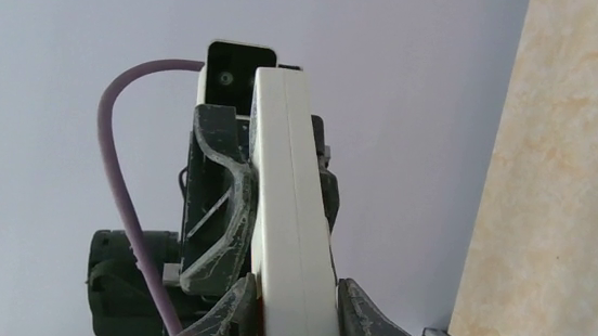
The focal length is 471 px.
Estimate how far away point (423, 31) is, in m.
0.65
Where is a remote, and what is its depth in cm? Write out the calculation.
Position in the image: (288, 209)
Edge pixels: (255, 275), (333, 273)
Span in the image = √((333 − 255)² + (275 − 273)²) = 78 px
True span ≈ 2.1 cm
Depth = focal length × true span ÷ span in the image = 471 × 2.1 ÷ 78 = 12.7 cm
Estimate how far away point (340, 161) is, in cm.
65.8
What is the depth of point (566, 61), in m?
0.55
